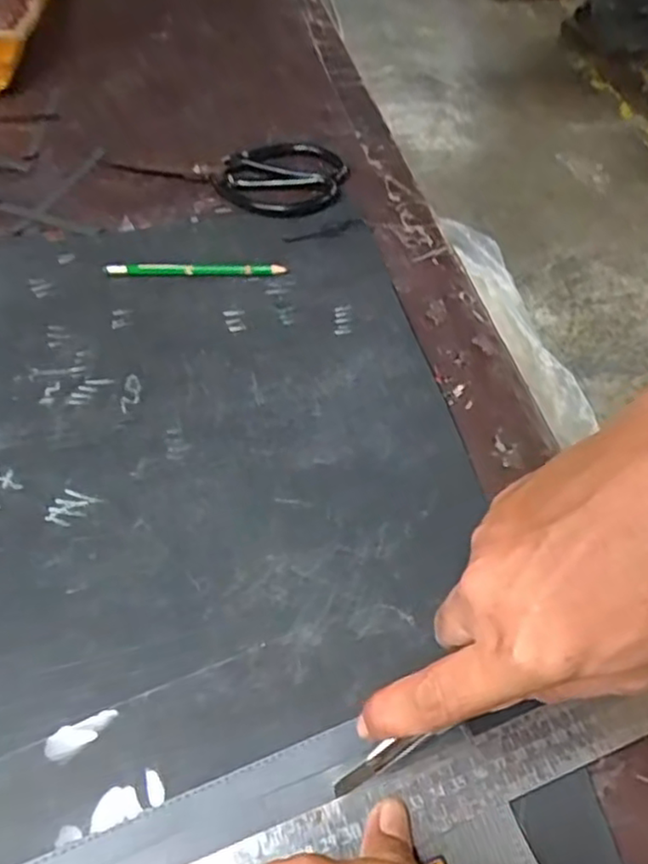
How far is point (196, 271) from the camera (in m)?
0.511
